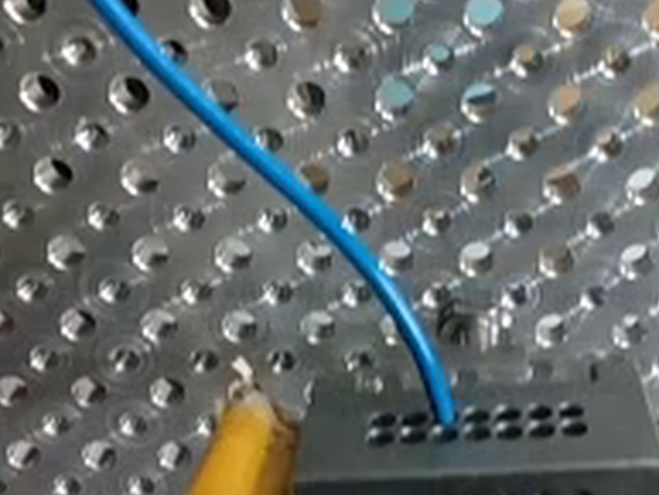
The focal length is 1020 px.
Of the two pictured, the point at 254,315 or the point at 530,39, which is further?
the point at 254,315

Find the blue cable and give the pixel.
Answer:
(254, 162)

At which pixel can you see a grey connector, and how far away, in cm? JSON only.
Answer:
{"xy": [479, 455], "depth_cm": 11.4}

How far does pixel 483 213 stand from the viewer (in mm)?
249

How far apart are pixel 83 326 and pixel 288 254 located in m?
0.058

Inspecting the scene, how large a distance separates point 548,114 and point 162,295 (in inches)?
4.18

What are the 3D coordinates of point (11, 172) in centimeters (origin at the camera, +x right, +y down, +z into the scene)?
(-7.4, -1.7, 25.7)

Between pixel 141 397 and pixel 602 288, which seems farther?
pixel 141 397

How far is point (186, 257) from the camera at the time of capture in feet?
0.858

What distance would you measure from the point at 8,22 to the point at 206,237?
0.210ft

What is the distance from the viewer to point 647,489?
0.110 metres

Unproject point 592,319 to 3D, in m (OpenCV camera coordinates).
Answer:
(0.067, 0.018, 0.257)

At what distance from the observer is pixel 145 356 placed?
0.900 ft

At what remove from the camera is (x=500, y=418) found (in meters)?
0.121

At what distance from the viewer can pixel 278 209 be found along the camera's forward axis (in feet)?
0.834

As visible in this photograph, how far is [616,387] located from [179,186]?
0.501 feet

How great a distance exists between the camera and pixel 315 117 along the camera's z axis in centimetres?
24.3

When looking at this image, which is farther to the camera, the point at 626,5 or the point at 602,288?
the point at 602,288

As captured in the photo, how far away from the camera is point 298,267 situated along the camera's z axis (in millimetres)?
259
